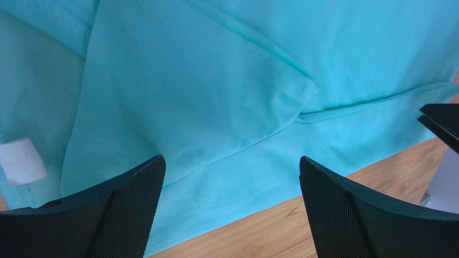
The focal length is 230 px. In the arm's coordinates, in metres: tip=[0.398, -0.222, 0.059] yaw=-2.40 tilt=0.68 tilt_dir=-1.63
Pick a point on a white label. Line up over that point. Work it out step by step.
White label: pixel (21, 162)
Where the gripper would land: (202, 133)
Error right in the image ≈ -0.108 m
Error up in the image ≈ 0.012 m (measured parallel to the ground, though from here the point appears below the landing spot)
Image right, in the arm's axes = (cos(yaw), sin(yaw)) = (cos(-2.40), sin(-2.40)) = (-0.737, -0.675)
Image up, in the arm's axes = (-sin(yaw), cos(yaw)) = (0.675, -0.737)
Move = error right × image right + error up × image up = -0.108 × (-0.737, -0.675) + 0.012 × (0.675, -0.737) = (0.088, 0.064) m
New position = tip + move = (0.398, -0.222) + (0.088, 0.064) = (0.486, -0.158) m
Distance to move = √(0.088² + 0.064²) = 0.109 m
Already lined up (within 0.02 m)? 0.109 ≥ 0.02, so no
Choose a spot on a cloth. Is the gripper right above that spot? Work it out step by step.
Cloth: pixel (209, 70)
Where the gripper would land: (202, 133)
Error right in the image ≈ 0.007 m
Error up in the image ≈ 0.049 m
Image right, in the arm's axes = (cos(yaw), sin(yaw)) = (cos(-2.40), sin(-2.40)) = (-0.737, -0.675)
Image up, in the arm's axes = (-sin(yaw), cos(yaw)) = (0.675, -0.737)
Move = error right × image right + error up × image up = 0.007 × (-0.737, -0.675) + 0.049 × (0.675, -0.737) = (0.028, -0.041) m
New position = tip + move = (0.398, -0.222) + (0.028, -0.041) = (0.426, -0.263) m
Distance to move = √(0.028² + (-0.041)²) = 0.050 m
Lined up (within 0.02 m)? 0.050 ≥ 0.02, so no
